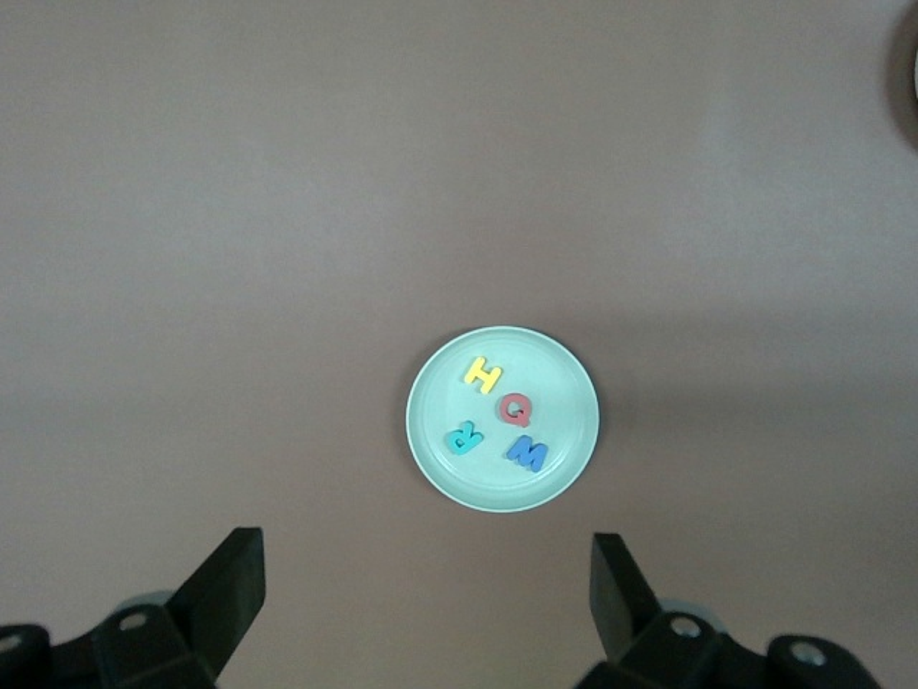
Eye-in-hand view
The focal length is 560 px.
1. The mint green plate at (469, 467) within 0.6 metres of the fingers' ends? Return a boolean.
True
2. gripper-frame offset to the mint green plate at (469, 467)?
Right by 0.016 metres; down by 0.102 metres; forward by 0.432 metres
